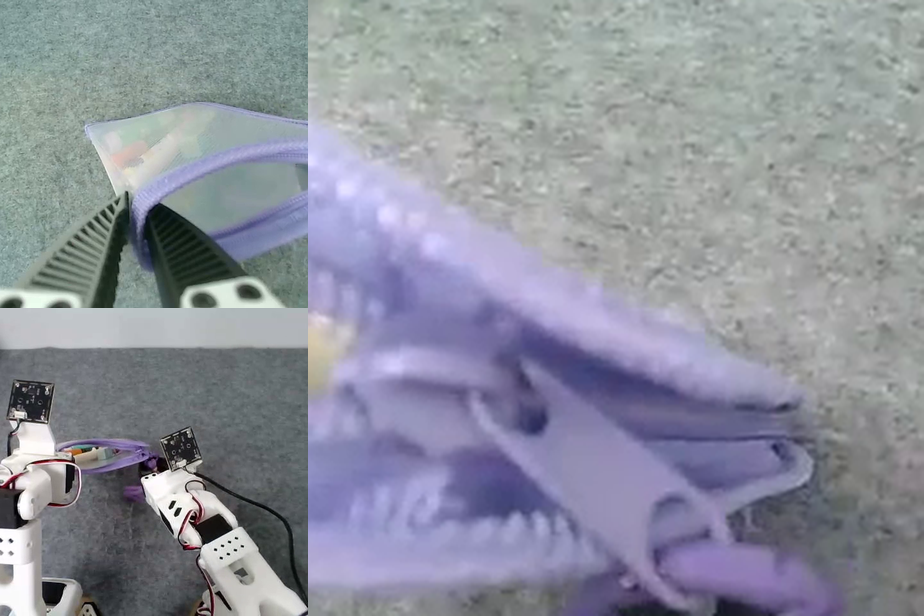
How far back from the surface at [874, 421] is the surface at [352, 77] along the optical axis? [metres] 0.114 meters.
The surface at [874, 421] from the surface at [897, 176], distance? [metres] 0.085 meters.
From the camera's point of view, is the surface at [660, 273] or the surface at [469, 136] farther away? The surface at [469, 136].
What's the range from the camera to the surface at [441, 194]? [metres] 0.336 meters.
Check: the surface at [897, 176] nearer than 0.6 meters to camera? Yes.
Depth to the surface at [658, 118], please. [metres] 0.345 meters.
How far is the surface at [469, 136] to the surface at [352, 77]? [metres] 0.049 meters.
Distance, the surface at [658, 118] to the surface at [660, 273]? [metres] 0.063 meters.
